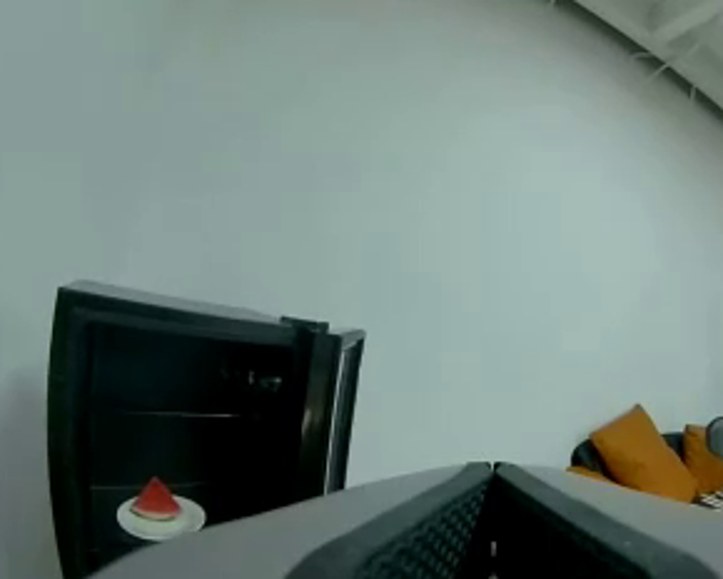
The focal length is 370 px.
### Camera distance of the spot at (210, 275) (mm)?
approximately 1210 mm

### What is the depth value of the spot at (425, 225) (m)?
approximately 1.301 m

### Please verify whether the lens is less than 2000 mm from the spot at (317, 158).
yes

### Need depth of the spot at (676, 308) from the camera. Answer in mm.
approximately 1417 mm

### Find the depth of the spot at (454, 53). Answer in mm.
approximately 1314 mm

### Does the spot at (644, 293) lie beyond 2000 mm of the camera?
no

